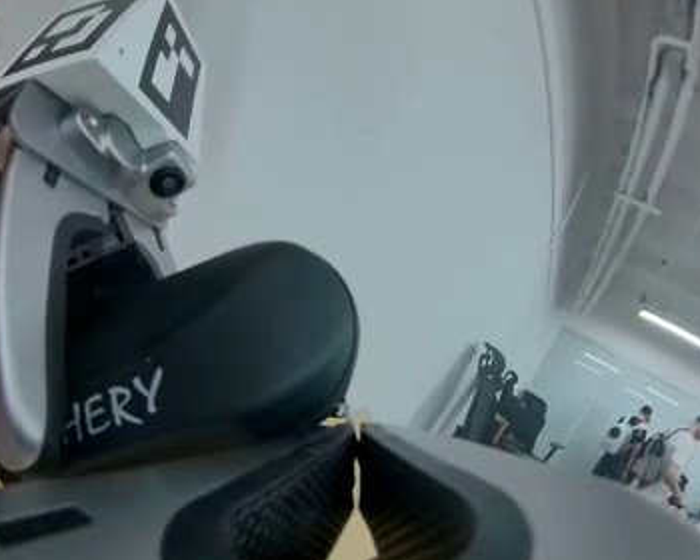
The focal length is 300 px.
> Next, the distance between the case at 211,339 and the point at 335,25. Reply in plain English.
Taking depth into account, the case at 211,339 and the point at 335,25 are 0.487 m apart.
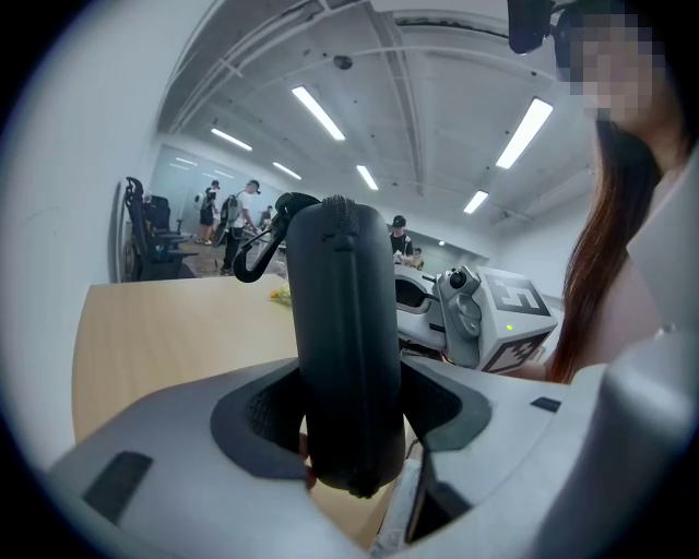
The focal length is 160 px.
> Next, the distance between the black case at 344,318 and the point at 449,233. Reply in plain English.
Taking depth into account, the black case at 344,318 and the point at 449,233 are 5.832 m apart.
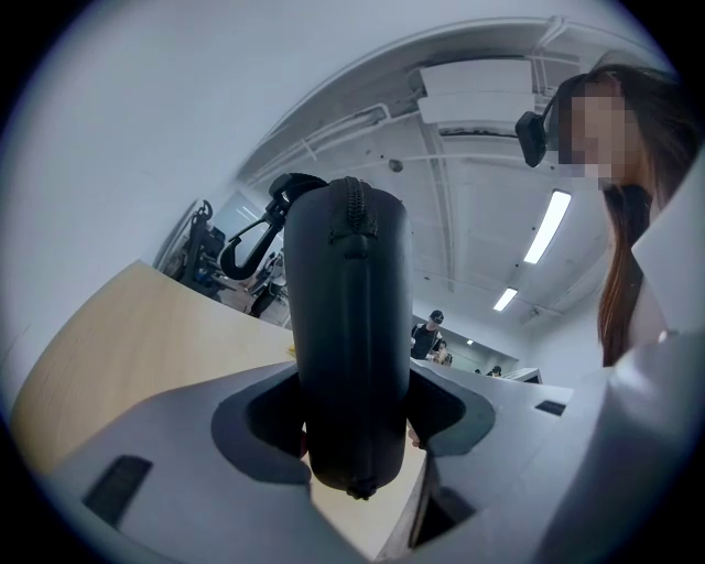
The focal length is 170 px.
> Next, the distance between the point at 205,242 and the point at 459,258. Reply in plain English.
Taking depth into account, the point at 205,242 and the point at 459,258 are 5.142 m apart.
